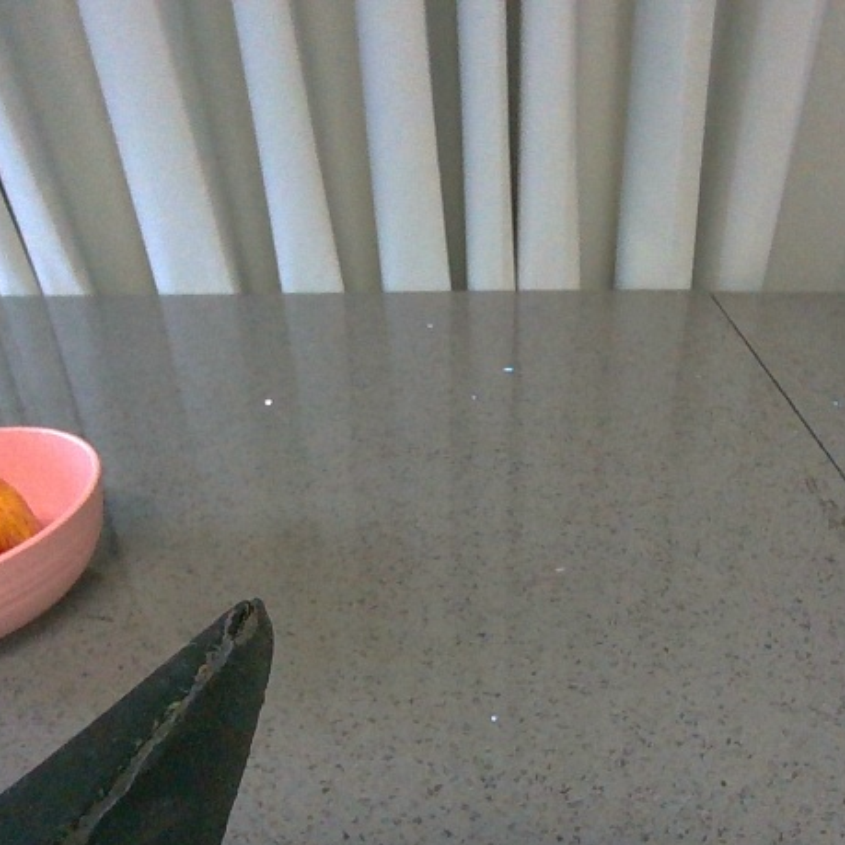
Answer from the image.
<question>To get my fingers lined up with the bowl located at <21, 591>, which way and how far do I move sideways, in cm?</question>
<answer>19.2 centimeters left</answer>
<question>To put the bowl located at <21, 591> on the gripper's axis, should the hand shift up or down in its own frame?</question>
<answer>down</answer>
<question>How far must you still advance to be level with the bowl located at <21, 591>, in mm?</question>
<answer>145 millimeters</answer>
